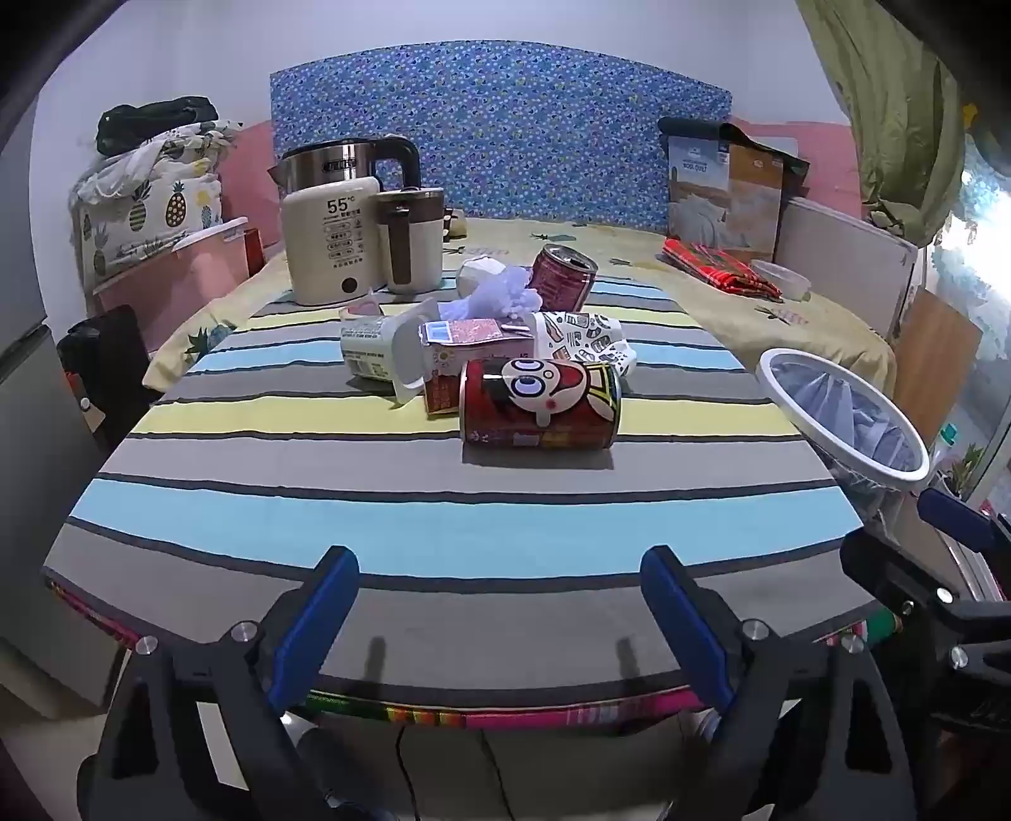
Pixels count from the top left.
How far do you reckon the steel kettle near x=349, y=158 is from the cartoon-face can near x=514, y=403? Use metres. 0.405
What's the real length of the cartoon-face can near x=514, y=403, longest dimension? Use metres. 0.082
Grasp planning: width of the cartoon-face can near x=514, y=403? Use metres. 0.047
So how far away from us is the steel kettle in this picture? Use metres. 0.348
